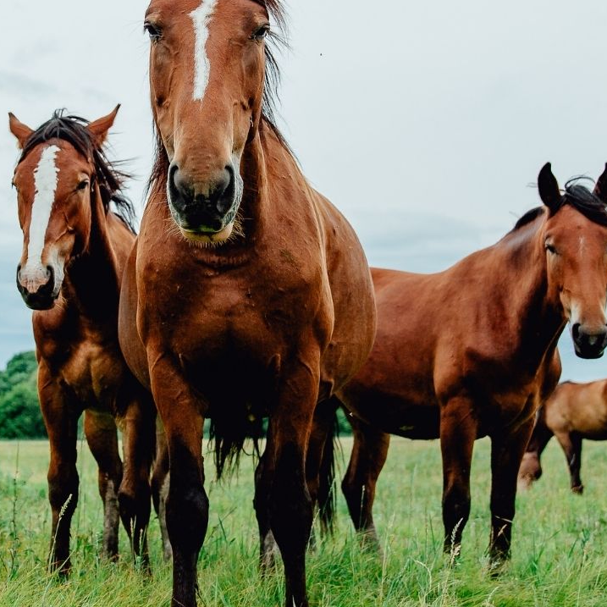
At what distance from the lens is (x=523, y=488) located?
1401 cm

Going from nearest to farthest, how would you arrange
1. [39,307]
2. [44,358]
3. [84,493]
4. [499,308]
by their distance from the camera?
[39,307], [44,358], [499,308], [84,493]

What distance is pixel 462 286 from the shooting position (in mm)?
7228

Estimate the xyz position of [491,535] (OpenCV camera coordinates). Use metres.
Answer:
(1.34, 1.66, 6.41)

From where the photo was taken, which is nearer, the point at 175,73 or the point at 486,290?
the point at 175,73

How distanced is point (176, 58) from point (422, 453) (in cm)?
1919

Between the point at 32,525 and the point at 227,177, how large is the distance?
16.3ft

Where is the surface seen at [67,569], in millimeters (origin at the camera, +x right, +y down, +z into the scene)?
(-1458, 1638, 5322)

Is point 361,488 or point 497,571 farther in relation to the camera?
point 361,488

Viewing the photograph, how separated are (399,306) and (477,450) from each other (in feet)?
57.2

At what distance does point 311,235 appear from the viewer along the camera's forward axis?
4.13 meters

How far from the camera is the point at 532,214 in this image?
23.4 feet

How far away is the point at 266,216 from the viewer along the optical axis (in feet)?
12.7

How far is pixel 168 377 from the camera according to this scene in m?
3.85

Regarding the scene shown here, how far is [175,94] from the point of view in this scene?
3412mm

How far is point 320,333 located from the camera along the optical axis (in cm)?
402

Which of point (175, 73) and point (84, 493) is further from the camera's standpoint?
point (84, 493)

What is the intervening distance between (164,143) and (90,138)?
82.9 inches

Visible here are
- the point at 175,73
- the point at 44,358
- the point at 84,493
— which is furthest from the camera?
the point at 84,493

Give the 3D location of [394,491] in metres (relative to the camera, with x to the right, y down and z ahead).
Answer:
(1.24, 2.59, 12.23)

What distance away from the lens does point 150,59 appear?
371cm

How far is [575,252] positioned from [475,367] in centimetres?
111

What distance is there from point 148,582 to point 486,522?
4737mm
